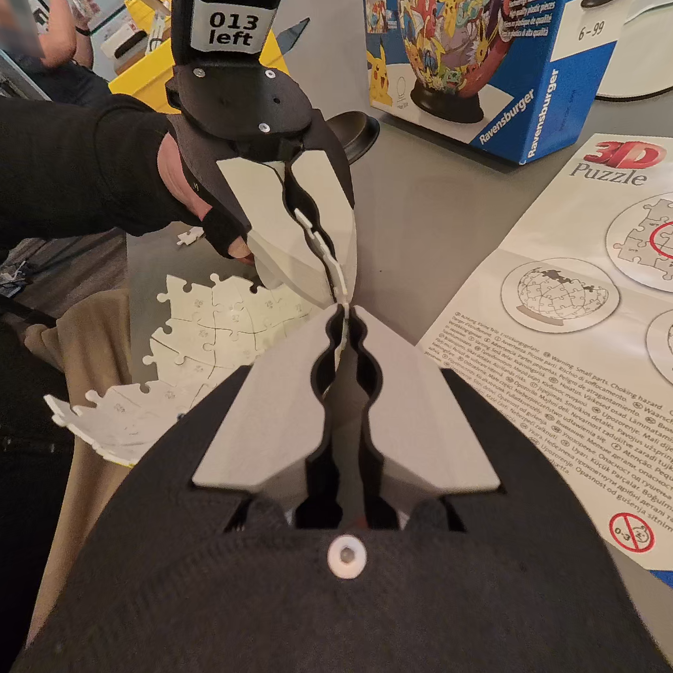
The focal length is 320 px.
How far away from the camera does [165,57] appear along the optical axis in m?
0.513

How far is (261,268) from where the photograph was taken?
0.193 m

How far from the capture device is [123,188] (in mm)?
248

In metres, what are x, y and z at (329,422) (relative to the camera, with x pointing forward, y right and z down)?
(0.078, -0.001, 0.021)

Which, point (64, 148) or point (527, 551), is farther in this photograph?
point (64, 148)

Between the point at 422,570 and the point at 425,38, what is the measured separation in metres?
0.305

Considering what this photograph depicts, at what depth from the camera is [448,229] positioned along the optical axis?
0.214 m

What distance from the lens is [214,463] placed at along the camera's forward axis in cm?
6.8

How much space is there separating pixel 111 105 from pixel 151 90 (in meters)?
0.202

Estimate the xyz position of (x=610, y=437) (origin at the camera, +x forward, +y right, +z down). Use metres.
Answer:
(0.123, 0.109, 0.040)

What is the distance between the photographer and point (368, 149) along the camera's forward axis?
30.5cm

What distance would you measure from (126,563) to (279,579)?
27 mm

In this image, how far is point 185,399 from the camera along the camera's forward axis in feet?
0.588

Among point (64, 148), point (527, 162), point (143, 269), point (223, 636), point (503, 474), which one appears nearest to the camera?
point (223, 636)

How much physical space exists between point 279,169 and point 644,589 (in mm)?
248

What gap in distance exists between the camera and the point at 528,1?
156mm

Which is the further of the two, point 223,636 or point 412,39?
point 412,39

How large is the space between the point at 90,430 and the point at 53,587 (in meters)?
0.158

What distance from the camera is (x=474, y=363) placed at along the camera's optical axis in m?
0.162

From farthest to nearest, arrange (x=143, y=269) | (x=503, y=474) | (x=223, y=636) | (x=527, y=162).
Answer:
(x=143, y=269)
(x=527, y=162)
(x=503, y=474)
(x=223, y=636)

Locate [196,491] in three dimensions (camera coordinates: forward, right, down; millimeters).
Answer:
(64, -28, 31)

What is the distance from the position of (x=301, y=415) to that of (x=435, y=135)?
28.9 centimetres
